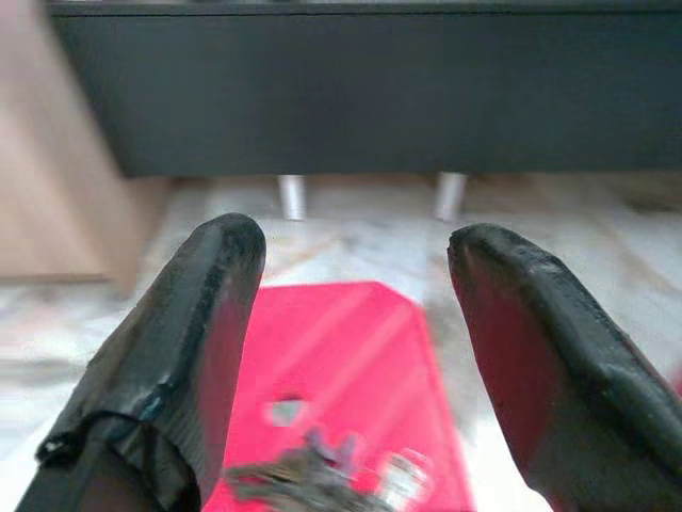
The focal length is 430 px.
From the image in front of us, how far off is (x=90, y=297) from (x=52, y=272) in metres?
0.15

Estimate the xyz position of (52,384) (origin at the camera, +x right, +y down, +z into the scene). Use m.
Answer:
(-0.571, 0.267, 0.858)

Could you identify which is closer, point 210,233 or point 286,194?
point 210,233

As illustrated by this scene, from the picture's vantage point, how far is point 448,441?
0.35 metres

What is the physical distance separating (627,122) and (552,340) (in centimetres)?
101.8

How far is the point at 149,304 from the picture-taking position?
0.202 ft

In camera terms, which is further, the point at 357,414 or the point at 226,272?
the point at 357,414

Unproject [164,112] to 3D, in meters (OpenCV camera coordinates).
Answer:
(-0.341, -0.269, 0.838)

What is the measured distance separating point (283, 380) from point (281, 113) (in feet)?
1.99

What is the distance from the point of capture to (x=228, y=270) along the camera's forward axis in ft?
0.24

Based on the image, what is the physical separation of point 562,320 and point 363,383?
34.0 cm

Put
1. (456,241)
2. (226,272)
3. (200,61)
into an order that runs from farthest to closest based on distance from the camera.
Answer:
(200,61) → (456,241) → (226,272)

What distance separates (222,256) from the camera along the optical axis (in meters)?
0.07

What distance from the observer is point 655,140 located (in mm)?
903

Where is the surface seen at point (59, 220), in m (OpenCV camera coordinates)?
(-0.517, -0.056, 0.794)

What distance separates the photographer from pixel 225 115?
847 mm

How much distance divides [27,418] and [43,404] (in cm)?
3.1

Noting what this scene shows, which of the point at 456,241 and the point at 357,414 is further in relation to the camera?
the point at 357,414

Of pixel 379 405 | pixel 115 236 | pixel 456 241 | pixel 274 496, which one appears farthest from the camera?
pixel 115 236

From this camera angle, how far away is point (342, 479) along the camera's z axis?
0.32 metres

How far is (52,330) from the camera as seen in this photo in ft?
3.10

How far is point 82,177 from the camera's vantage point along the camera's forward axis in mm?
839

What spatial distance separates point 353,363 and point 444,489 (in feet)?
0.41
